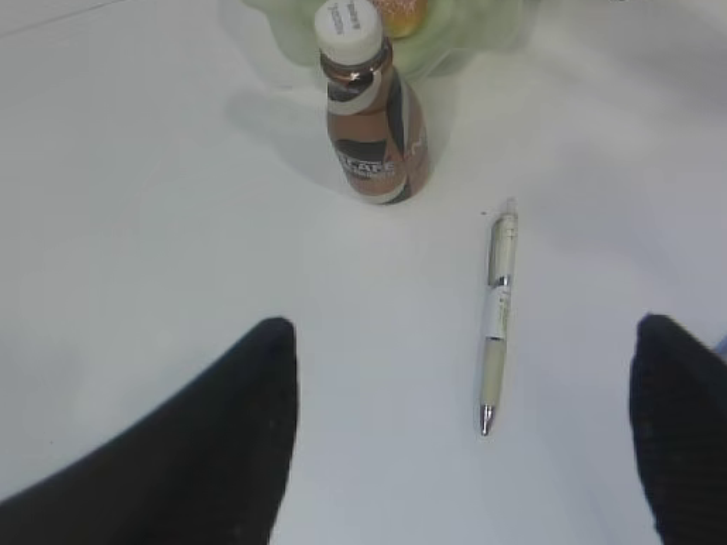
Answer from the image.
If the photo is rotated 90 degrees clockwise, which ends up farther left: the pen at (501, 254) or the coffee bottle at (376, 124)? The pen.
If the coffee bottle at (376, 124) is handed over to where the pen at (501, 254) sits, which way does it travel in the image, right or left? Right.
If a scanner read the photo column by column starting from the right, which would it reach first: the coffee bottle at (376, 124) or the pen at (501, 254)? The pen.
